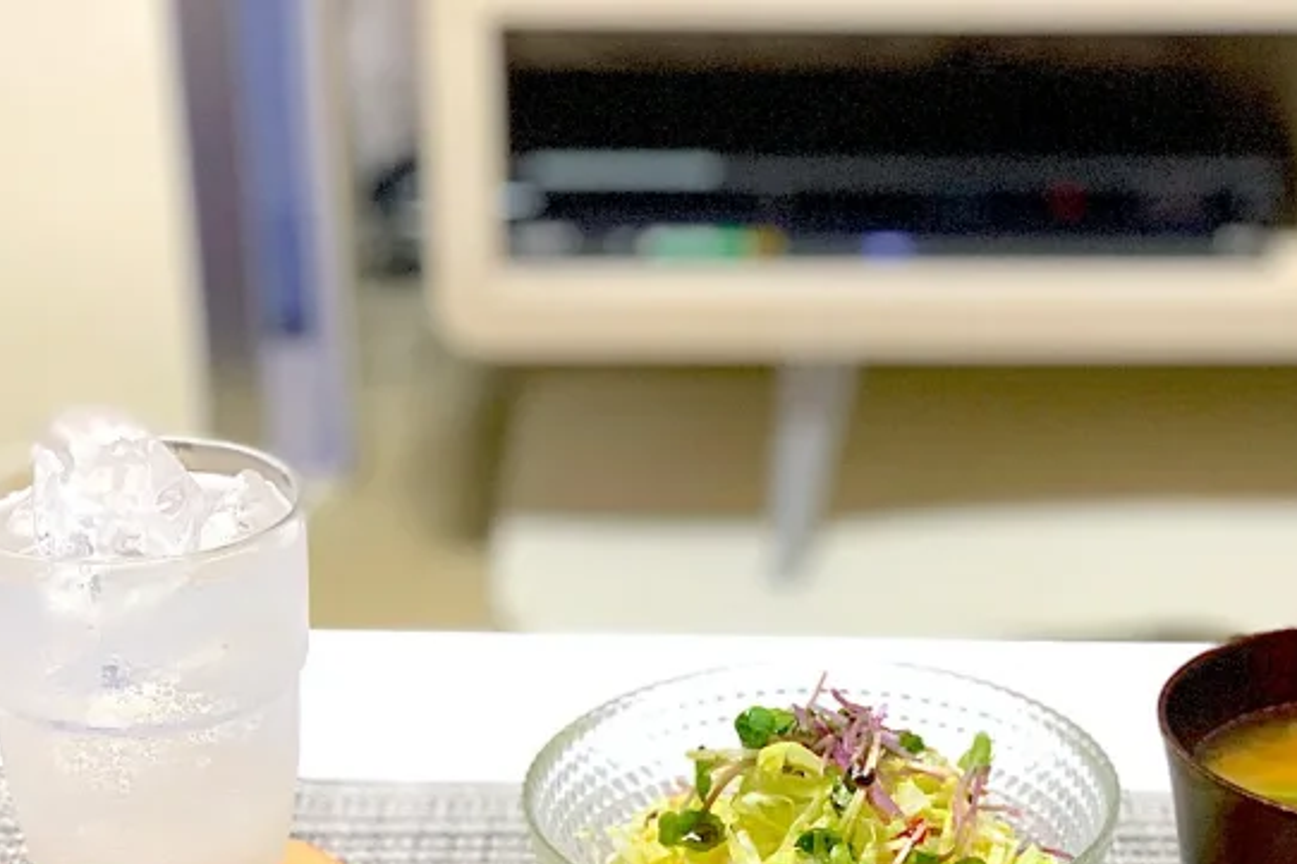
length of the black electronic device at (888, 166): 0.37 meters
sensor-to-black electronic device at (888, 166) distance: 1.83 meters
